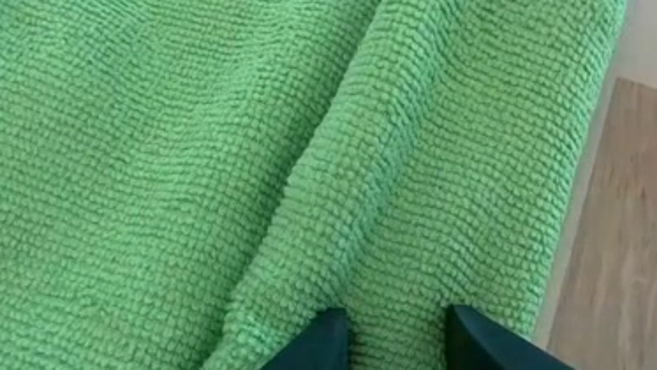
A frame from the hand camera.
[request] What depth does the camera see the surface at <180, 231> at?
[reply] roughly 11.5cm
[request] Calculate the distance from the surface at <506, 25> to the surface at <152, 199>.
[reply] roughly 8.7cm
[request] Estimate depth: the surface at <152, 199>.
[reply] roughly 12.1cm
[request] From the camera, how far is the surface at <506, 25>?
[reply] roughly 13.1cm
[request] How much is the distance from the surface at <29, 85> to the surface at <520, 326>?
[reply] roughly 12.0cm
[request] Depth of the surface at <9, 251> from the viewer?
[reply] roughly 11.8cm
